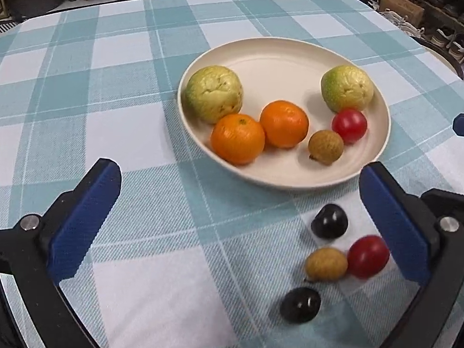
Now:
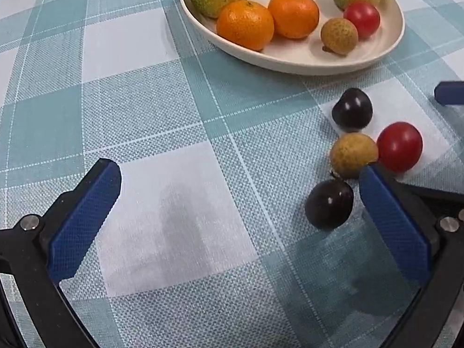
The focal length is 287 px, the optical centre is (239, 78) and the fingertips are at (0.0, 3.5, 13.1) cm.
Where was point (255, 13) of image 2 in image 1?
[248, 130]
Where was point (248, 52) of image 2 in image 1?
[238, 172]
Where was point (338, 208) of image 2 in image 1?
[306, 311]
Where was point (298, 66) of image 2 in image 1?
[283, 186]
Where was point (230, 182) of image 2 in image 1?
[218, 283]
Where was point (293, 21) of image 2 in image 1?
[283, 134]
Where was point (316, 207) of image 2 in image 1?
[288, 309]
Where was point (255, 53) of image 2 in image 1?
[245, 173]
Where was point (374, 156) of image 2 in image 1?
[343, 269]
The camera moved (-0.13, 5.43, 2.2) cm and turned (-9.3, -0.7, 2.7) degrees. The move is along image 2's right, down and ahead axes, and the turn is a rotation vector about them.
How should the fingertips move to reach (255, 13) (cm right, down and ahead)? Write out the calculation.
Match in image 1: (248, 130)
Lens distortion: small
Without the rotation = (248, 130) rotated by (9.3, 0.7, -2.7) degrees = (253, 82)
Parallax in y = 82 − 13 = 69 px
Pixels from centre = 82 − 78 = 4 px
Depth = (focal length × move down − pixels from centre × move ahead) / parallax = (287 × 5.43 − 4 × 2.2) / 69 = (1558.41 − 8.8) / 69 = 1549.61 / 69 = 22.5 cm
Right of the camera = (x − centre x) × depth / focal length = (255 − 239) × 22.5 / 287 = 1.3 cm
Down from the camera = (y − centre y) × depth / focal length = (13 − 78) × 22.5 / 287 = -5.1 cm
Offset = (right, down, depth) − fingertips = (1.3, -5.1, 22.5) − (0.0, 3.5, 13.1) = (1.3, -8.6, 9.4) cm
Between the fingers? no
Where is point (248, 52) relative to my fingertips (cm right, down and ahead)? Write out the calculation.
Match in image 1: (238, 172)
Lens distortion: small
Without the rotation = (238, 172) rotated by (9.3, 0.7, -2.7) degrees = (245, 122)
Parallax in y = 122 − 52 = 70 px
Pixels from centre = 122 − 78 = 44 px
Depth = (focal length × move down − pixels from centre × move ahead) / parallax = (287 × 5.43 − 44 × 2.2) / 70 = (1558.41 − 96.8) / 70 = 1461.61 / 70 = 20.9 cm
Right of the camera = (x − centre x) × depth / focal length = (248 − 239) × 20.9 / 287 = 0.7 cm
Down from the camera = (y − centre y) × depth / focal length = (52 − 78) × 20.9 / 287 = -1.9 cm
Offset = (right, down, depth) − fingertips = (0.7, -1.9, 20.9) − (0.0, 3.5, 13.1) = (0.7, -5.4, 7.8) cm
Between the fingers? no
